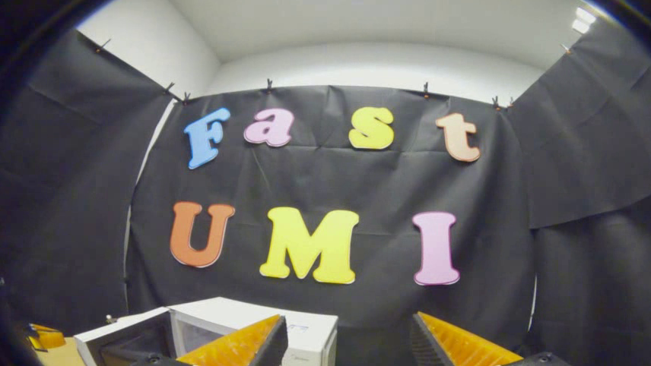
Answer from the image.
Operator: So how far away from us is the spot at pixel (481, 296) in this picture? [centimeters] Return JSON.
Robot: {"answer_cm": 69.7}
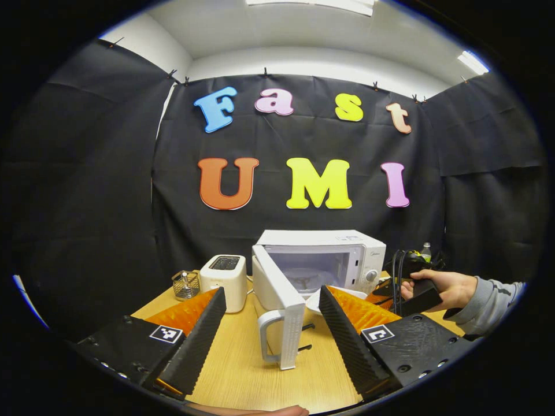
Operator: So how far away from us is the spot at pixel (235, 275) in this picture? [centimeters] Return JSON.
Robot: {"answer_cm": 45.5}
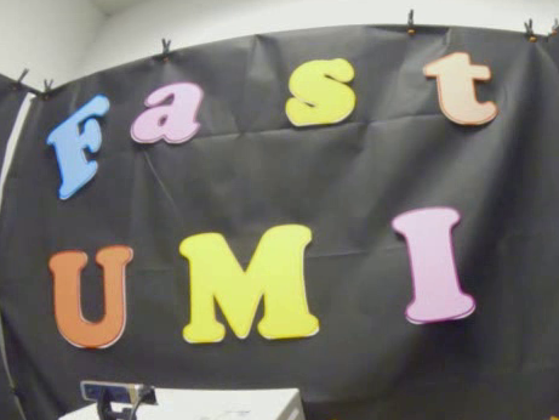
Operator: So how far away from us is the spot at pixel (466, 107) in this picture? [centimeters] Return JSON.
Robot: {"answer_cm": 103.1}
